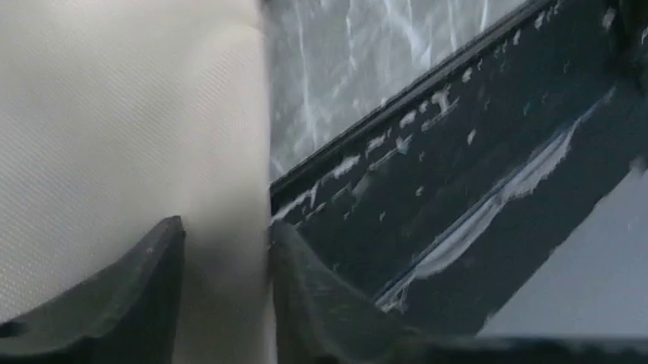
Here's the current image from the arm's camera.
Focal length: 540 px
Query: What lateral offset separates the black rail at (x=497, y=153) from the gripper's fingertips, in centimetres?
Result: right by 13.0 cm
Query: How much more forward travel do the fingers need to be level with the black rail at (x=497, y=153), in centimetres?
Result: 9.9 cm
